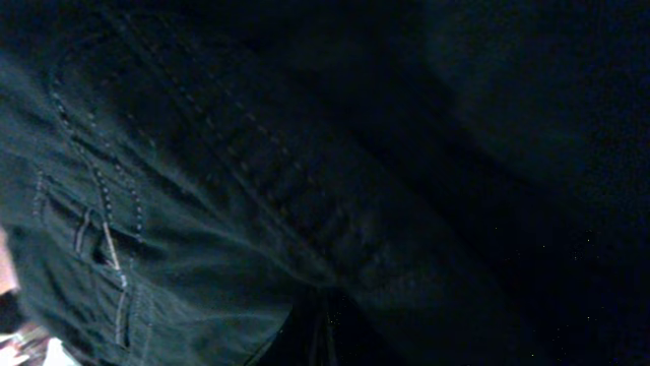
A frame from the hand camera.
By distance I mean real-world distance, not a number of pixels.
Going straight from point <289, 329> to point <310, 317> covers 0.7 cm.
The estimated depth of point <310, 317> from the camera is 7.2 cm.
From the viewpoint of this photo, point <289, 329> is 6.6 cm away.
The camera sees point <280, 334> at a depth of 6.4 cm.
